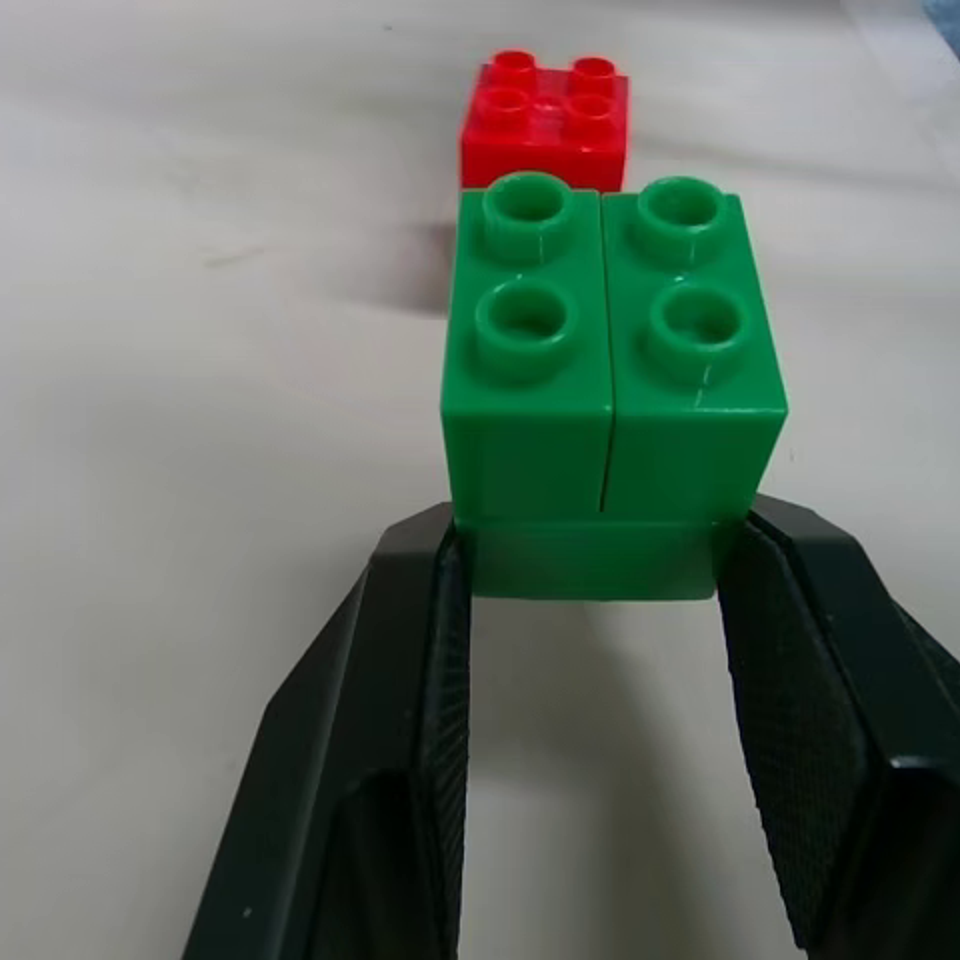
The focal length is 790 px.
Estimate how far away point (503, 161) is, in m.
0.154
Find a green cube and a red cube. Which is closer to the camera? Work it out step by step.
Green cube: at (527, 391), depth ≈ 7.7 cm
Red cube: at (553, 121), depth ≈ 16.0 cm
Compare the depths: 7.7 < 16.0
Closer: green cube
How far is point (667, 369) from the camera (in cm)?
7.7
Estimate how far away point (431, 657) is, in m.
0.067
